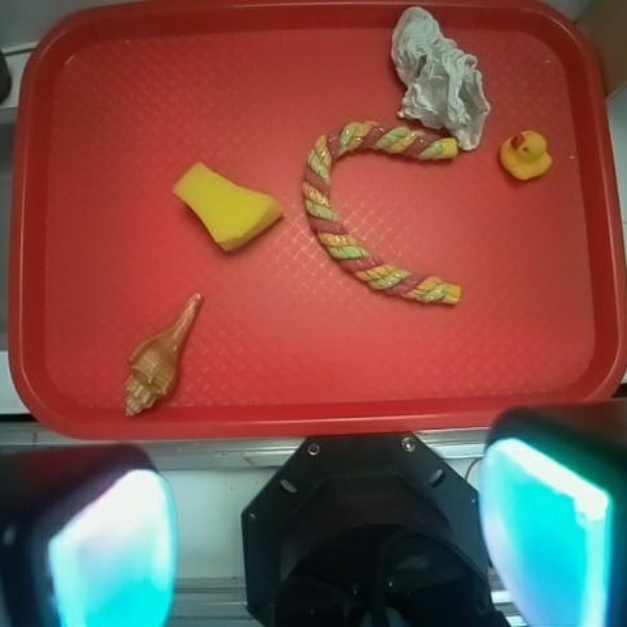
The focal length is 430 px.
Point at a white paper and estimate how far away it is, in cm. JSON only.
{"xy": [439, 76], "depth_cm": 26.7}
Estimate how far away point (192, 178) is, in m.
0.268
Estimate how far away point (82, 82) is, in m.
0.296
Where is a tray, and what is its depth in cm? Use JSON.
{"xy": [103, 158], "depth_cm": 29.2}
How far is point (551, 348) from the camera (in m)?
0.293
